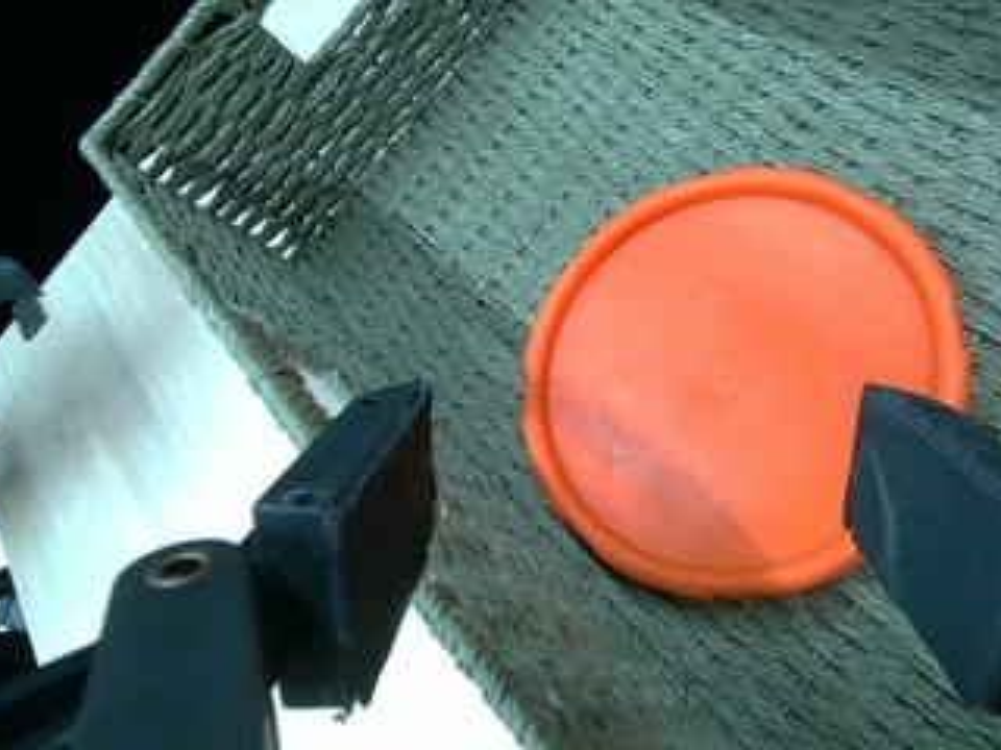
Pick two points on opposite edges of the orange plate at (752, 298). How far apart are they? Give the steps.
Real size ≈ 15.1 cm
Edge pixels: (610, 564), (861, 194)
Apparent size = √((861 − 610)² + (564 − 194)²) = 447 px
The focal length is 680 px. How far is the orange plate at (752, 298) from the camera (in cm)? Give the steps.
Distance from the camera = focal length × real size / apparent size = 680 × 15.1 / 447 = 23.0 cm
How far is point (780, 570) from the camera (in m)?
0.206
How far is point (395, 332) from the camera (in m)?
0.327
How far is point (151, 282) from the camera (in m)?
0.445
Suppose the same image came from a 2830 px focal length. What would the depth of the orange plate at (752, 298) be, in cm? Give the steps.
Distance from the camera = focal length × real size / apparent size = 2830 × 15.1 / 447 = 95.6 cm
